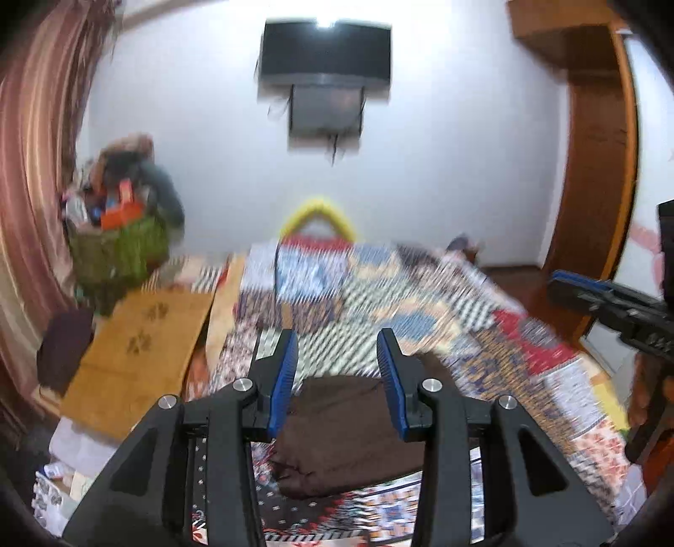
**Give the 3D distance separating the surface at column 426, row 360 and the surface at column 239, row 274. Measure in centimetres.**
about 56.1 cm

**Camera-to-surface at column 434, row 102 range? Measure in centimetres.**
about 129.4 cm

**Depth estimate for the surface at column 426, row 360, please. Measure in centimetres.**
about 39.6 cm

**the depth at the surface at column 495, row 83? Measure in centimetres.**
about 123.2 cm

